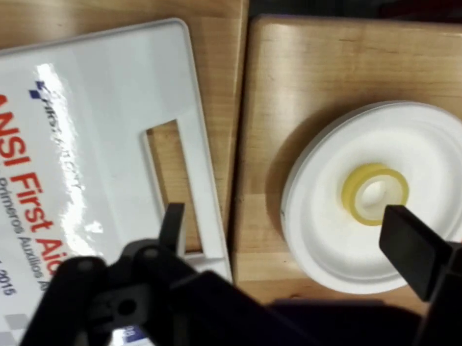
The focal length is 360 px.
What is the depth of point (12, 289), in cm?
23.5
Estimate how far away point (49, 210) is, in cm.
22.0
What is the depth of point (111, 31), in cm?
20.5
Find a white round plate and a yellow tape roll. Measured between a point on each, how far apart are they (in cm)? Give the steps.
White round plate: at (448, 142), depth ≈ 26.5 cm
Yellow tape roll: at (351, 191), depth ≈ 26.4 cm
Gap across the image ≈ 8.0 cm
Depth gap = 26.5 - 26.4 = 0.1 cm
Straight-line distance = √(gap across the image² + depth gap²) = √(8.0² + 0.1²) = 8.0 cm
